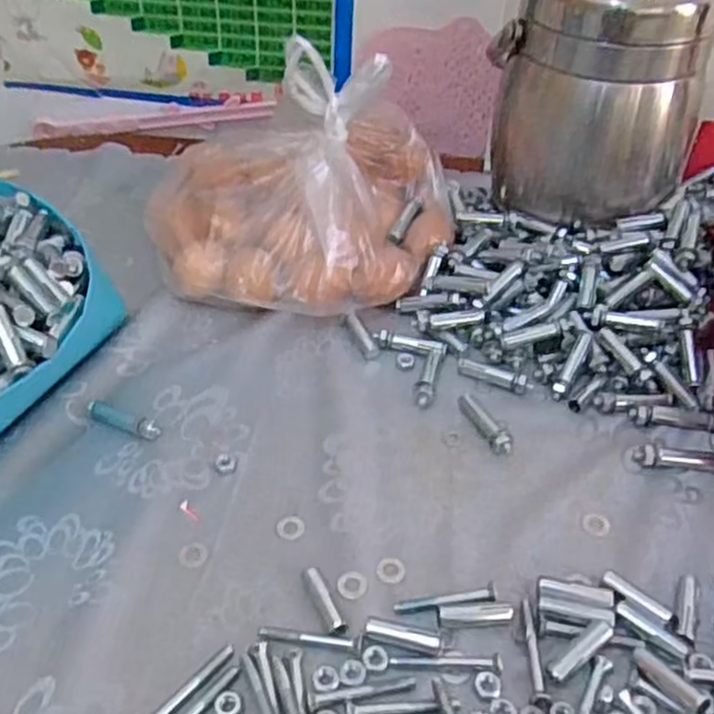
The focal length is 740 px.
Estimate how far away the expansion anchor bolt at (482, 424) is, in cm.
49.3
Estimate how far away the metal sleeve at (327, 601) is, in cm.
39.7
